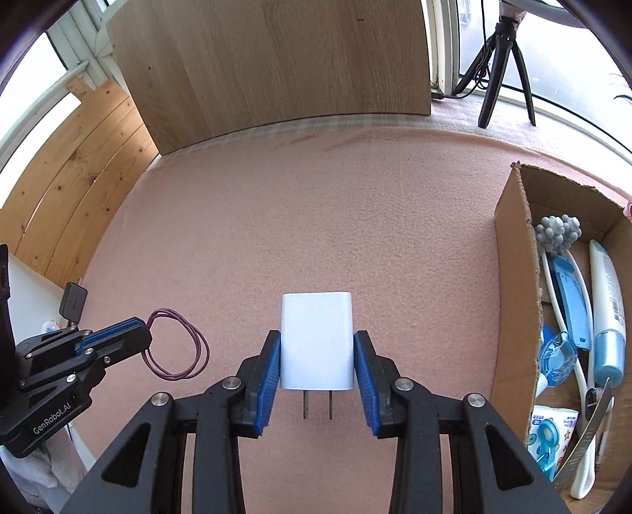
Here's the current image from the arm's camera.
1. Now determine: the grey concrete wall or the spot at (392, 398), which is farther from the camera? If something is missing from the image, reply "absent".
absent
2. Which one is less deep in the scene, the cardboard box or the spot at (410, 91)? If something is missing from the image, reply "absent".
The cardboard box
